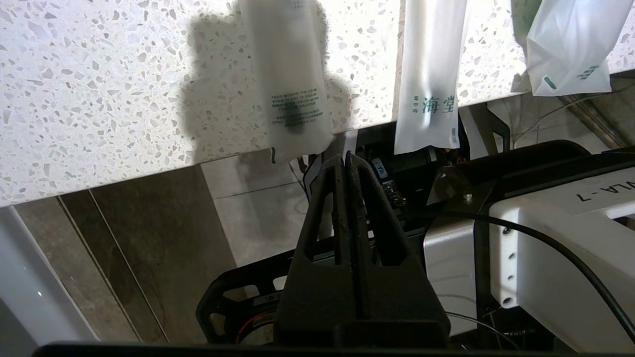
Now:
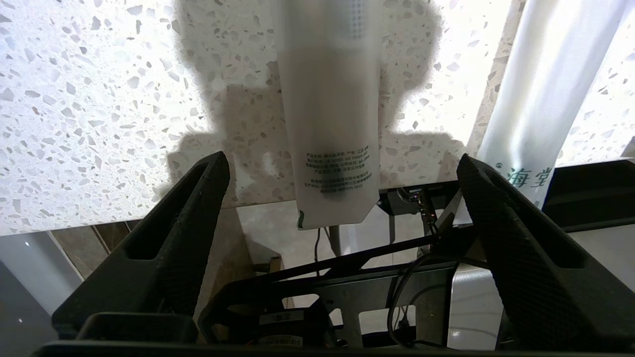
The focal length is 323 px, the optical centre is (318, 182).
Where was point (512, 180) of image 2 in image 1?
[427, 107]
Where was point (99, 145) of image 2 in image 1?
[115, 110]
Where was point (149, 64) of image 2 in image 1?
[153, 43]
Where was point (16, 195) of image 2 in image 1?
[46, 160]
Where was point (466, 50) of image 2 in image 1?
[377, 17]
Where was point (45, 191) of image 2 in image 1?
[70, 154]
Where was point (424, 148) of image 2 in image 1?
[362, 95]
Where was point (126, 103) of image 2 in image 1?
[136, 74]
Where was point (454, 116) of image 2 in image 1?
[379, 68]
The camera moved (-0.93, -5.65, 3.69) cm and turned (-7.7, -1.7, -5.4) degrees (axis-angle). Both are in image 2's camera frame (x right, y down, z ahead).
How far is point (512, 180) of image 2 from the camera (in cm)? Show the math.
Match in image 1: (427, 107)
Lens distortion: small
Corrected for the turn = (427, 107) rotated by (7.7, 1.7, 5.4) degrees = (451, 70)
Parallax in y = 70 - 180 = -110 px
Pixels from centre = 70 - 182 = -112 px
Depth = (focal length × move down - pixels from centre × move ahead) / parallax = (323 × (-5.65) - (-112) × 3.69) / (-110) = (-1824.95 - (-413.28)) / (-110) = -1411.67 / (-110) = 12.8 cm
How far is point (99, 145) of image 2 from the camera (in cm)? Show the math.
Match in image 1: (115, 110)
Lens distortion: small
Corrected for the turn = (115, 110) rotated by (7.7, 1.7, 5.4) degrees = (129, 45)
Parallax in y = 45 - 145 = -100 px
Pixels from centre = 45 - 182 = -137 px
Depth = (focal length × move down - pixels from centre × move ahead) / parallax = (323 × (-5.65) - (-137) × 3.69) / (-100) = (-1824.95 - (-505.53)) / (-100) = -1319.42 / (-100) = 13.2 cm
